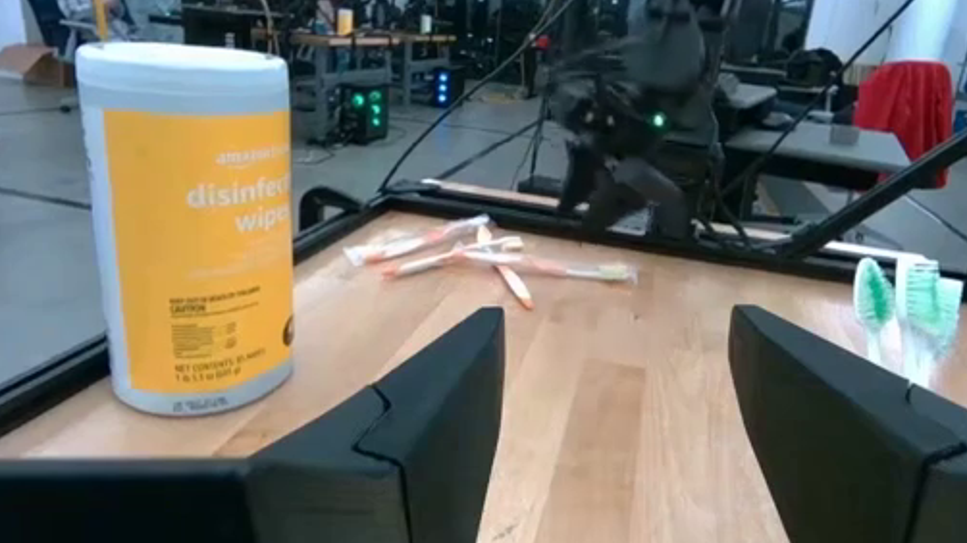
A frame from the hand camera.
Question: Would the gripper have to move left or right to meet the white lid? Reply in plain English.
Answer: The answer is left.

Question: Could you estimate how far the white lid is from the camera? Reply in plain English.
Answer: It's about 0.315 meters away.

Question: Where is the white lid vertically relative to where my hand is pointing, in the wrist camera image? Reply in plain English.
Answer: I'd say 0.020 meters up.

